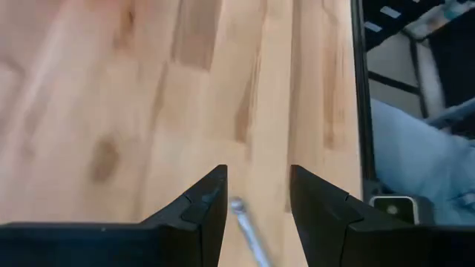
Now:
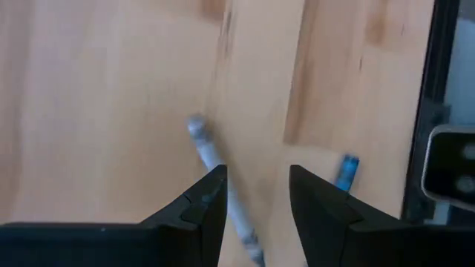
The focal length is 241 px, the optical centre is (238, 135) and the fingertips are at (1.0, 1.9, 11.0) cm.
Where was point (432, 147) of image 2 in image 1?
[374, 205]
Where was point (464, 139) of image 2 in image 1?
[388, 204]
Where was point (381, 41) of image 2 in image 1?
[333, 147]
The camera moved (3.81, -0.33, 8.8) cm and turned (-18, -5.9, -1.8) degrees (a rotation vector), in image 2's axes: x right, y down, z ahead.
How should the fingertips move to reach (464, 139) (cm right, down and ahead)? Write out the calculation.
In image 1: (388, 204)
Lens distortion: small
Without the rotation = (388, 204) rotated by (18, 5.9, 1.8) degrees = (416, 134)
Disparity in x = 416 − 464 = -48 px
Pixels from centre = 416 − 238 = 178 px
Depth = (focal length × move right − pixels from centre × move ahead) / disparity = (241 × 3.81 − 178 × 8.8) / (-48) = (918.21 − 1566.4) / (-48) = -648.19 / (-48) = 13.5 cm
Right of the camera = (x − centre x) × depth / focal length = (464 − 238) × 13.5 / 241 = 12.7 cm
Down from the camera = (y − centre y) × depth / focal length = (139 − 135) × 13.5 / 241 = 0.2 cm
From the fingertips = (right, down, depth) − fingertips = (12.7, 0.2, 13.5) − (1.0, 1.9, 11.0) = (11.7, -1.7, 2.5) cm
Would closing now pinch that exact spot? no
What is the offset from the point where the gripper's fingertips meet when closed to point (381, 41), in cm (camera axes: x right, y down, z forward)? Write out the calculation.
In image 1: (333, 147)
Lens distortion: small
Without the rotation = (333, 147) rotated by (18, 5.9, 1.8) degrees = (368, 72)
Disparity in y = 72 − 41 = 31 px
Pixels from centre = 72 − 135 = -63 px
Depth = (focal length × move down − pixels from centre × move ahead) / disparity = (241 × (-0.33) − (-63) × 8.8) / 31 = (-79.53 − (-554.4)) / 31 = 474.87 / 31 = 15.3 cm
Right of the camera ≈ 9.2 cm
Down from the camera ≈ -6.1 cm
From the fingertips = (right, down, depth) − fingertips = (9.2, -6.1, 15.3) − (1.0, 1.9, 11.0) = (8.2, -8.0, 4.3) cm
Would closing now pinch that exact spot? no
